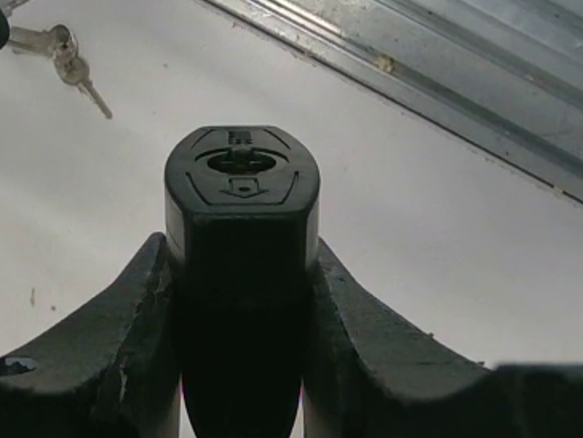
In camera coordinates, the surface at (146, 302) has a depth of 9.9 centimetres.
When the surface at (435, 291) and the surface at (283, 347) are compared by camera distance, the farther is the surface at (435, 291).
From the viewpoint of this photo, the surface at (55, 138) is 37.7 centimetres away.
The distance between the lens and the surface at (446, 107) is 33.5 centimetres.
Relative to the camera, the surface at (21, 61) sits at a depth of 36.2 centimetres.
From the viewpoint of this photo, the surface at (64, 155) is 38.1 centimetres away.
